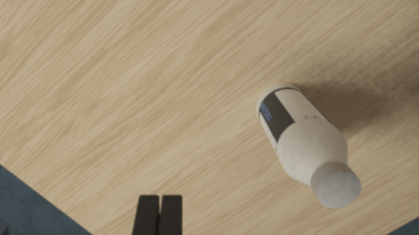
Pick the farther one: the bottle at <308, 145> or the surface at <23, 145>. the surface at <23, 145>
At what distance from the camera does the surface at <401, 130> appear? approximately 39.7 cm
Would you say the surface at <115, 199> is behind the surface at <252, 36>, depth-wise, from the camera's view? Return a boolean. true
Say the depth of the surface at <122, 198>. approximately 41.0 cm
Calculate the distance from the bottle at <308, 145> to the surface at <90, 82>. approximately 22.6 cm
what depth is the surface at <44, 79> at approximately 34.3 cm
